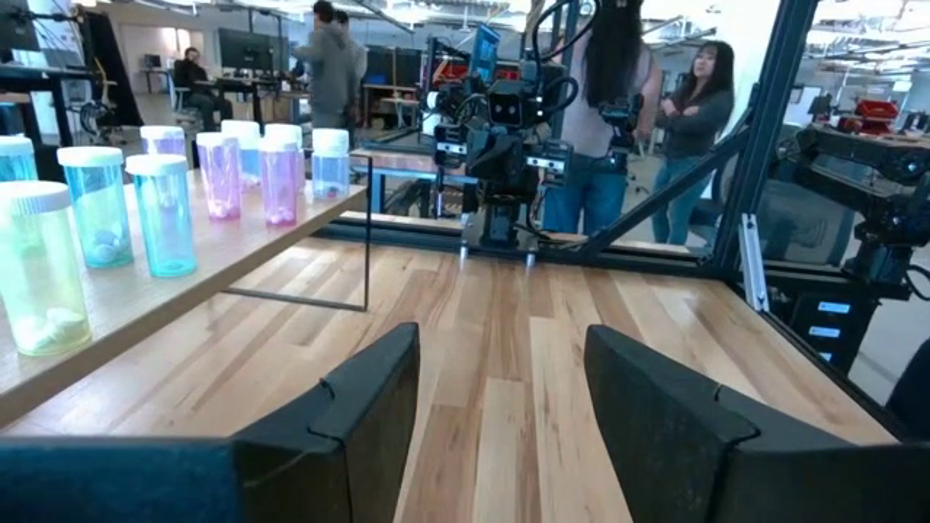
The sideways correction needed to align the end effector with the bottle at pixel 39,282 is 168 mm left.
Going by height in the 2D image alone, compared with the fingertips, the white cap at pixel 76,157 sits higher.
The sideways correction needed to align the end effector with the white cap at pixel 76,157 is 208 mm left.
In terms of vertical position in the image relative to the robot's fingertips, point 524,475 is further down.
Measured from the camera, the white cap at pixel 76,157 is 235 mm away.
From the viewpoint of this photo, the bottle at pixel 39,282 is 171 mm away.
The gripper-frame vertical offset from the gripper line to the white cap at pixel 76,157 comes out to 26 mm up.
